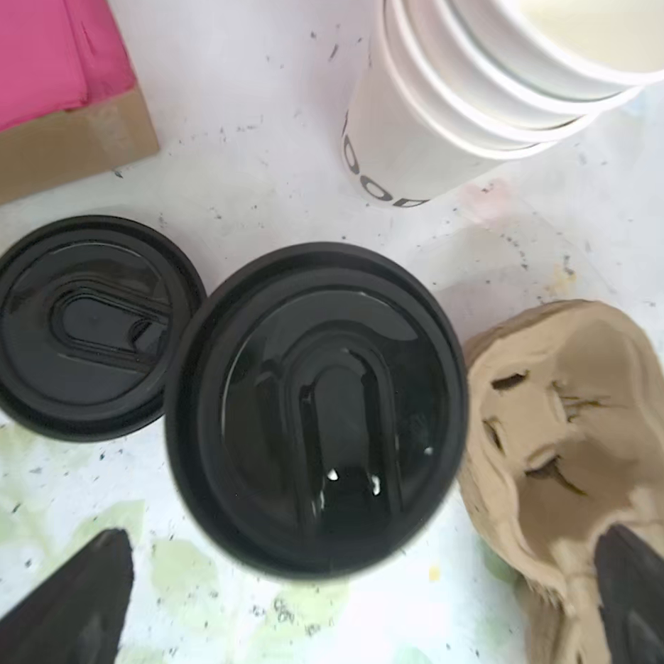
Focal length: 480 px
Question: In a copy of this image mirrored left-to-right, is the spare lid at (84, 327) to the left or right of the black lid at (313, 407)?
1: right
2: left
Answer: 1: right

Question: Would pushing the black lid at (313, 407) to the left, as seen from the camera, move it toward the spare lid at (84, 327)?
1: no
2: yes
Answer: 2: yes

